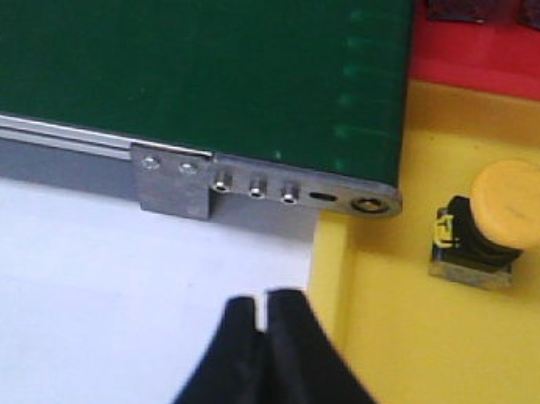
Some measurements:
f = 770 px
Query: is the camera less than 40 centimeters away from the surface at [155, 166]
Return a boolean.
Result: True
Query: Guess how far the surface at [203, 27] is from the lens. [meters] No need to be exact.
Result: 0.33 meters.
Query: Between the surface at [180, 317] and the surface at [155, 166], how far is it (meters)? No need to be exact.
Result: 0.08 meters.
